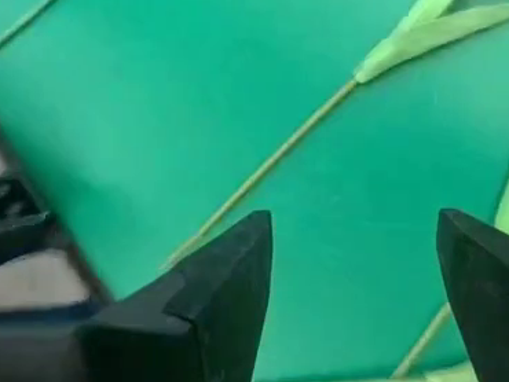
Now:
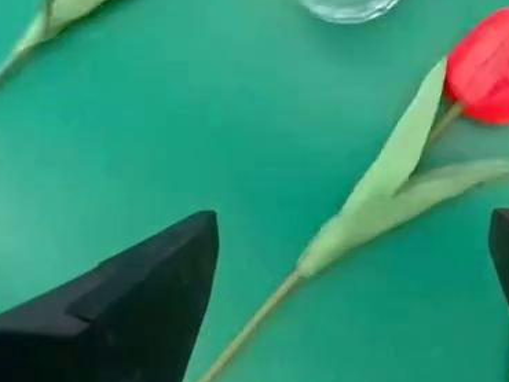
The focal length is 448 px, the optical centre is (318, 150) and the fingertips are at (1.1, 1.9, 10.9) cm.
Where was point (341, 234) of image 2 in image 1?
[393, 51]
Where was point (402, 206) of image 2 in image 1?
[444, 29]
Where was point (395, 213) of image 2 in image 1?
[438, 36]
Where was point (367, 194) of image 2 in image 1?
[417, 17]
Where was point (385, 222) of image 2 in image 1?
[429, 42]
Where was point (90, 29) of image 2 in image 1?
out of view
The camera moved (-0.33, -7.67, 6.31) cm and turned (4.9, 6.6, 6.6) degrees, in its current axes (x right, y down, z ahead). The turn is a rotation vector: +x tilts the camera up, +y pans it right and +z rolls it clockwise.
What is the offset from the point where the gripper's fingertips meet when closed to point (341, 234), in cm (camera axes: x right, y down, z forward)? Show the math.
In image 1: (393, 51)
Lens distortion: small
Corrected for the turn = (393, 51) rotated by (-4.9, -6.6, -6.6) degrees = (331, 87)
Shift in y = 87 - 234 = -147 px
Pixels from centre = 87 - 150 = -63 px
Depth = (focal length * move down - pixels from centre * move ahead) / shift = (448 * (-7.67) - (-63) * 6.31) / (-147) = (-3436.16 - (-397.53)) / (-147) = -3038.63 / (-147) = 20.7 cm
Right of the camera = (x - centre x) * depth / focal length = (341 - 318) * 20.7 / 448 = 1.1 cm
Down from the camera = (y - centre y) * depth / focal length = (234 - 150) * 20.7 / 448 = 3.9 cm
From the fingertips = (right, down, depth) - fingertips = (1.1, 3.9, 20.7) - (1.1, 1.9, 10.9) = (0.0, 2.0, 9.8) cm
Is that point where the fingertips would close? no
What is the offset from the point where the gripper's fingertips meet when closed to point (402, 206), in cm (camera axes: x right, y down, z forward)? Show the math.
In image 1: (444, 29)
Lens distortion: small
Corrected for the turn = (444, 29) rotated by (-4.9, -6.6, -6.6) degrees = (376, 61)
Shift in y = 61 - 206 = -145 px
Pixels from centre = 61 - 150 = -89 px
Depth = (focal length * move down - pixels from centre * move ahead) / shift = (448 * (-7.67) - (-89) * 6.31) / (-145) = (-3436.16 - (-561.59)) / (-145) = -2874.57 / (-145) = 19.8 cm
Right of the camera = (x - centre x) * depth / focal length = (402 - 318) * 19.8 / 448 = 3.7 cm
Down from the camera = (y - centre y) * depth / focal length = (206 - 150) * 19.8 / 448 = 2.5 cm
From the fingertips = (right, down, depth) - fingertips = (3.7, 2.5, 19.8) - (1.1, 1.9, 10.9) = (2.6, 0.6, 8.9) cm
Is that point where the fingertips would close? no
